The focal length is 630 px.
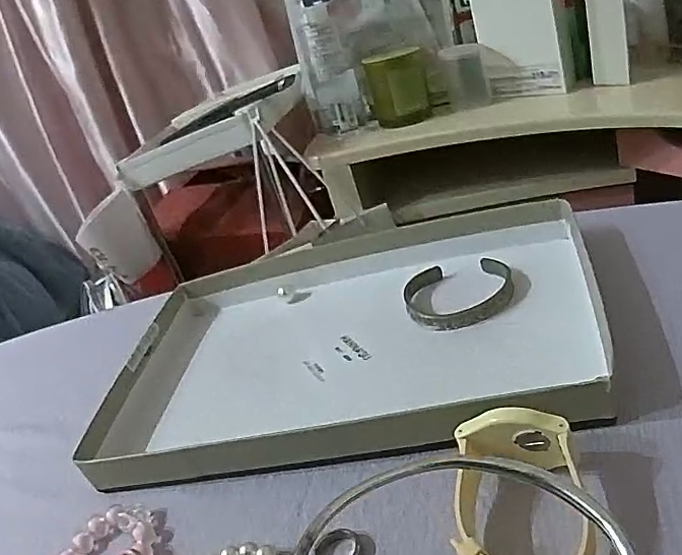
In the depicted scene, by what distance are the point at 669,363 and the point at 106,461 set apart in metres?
0.30

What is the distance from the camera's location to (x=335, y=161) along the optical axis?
76.5 cm

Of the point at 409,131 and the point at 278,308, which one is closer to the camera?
the point at 278,308

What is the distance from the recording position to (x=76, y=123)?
3.816ft

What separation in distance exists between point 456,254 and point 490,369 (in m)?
0.13

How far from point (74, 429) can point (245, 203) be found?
1.759 ft

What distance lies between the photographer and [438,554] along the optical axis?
0.23m

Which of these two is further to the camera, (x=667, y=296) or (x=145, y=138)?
(x=145, y=138)

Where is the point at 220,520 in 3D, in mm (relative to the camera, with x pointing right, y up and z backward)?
(-62, -115, -288)

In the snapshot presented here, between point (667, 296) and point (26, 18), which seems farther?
point (26, 18)

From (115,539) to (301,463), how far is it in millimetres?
115

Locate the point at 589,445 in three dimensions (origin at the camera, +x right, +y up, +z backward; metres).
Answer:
(0.106, -0.071, -0.248)

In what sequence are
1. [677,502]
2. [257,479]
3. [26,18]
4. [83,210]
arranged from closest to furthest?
[677,502]
[257,479]
[26,18]
[83,210]

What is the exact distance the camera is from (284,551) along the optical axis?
257 millimetres

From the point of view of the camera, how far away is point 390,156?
829mm

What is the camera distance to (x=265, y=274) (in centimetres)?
46.8

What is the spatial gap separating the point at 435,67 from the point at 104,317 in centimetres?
50.5

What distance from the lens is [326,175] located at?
0.78 meters

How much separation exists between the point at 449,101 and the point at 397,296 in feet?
1.58

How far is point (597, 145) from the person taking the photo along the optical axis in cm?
76.5

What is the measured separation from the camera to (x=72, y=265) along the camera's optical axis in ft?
4.30

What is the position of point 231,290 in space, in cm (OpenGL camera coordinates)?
(-8.4, -0.8, -47.9)

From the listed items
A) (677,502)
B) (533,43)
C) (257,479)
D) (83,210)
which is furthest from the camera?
(83,210)
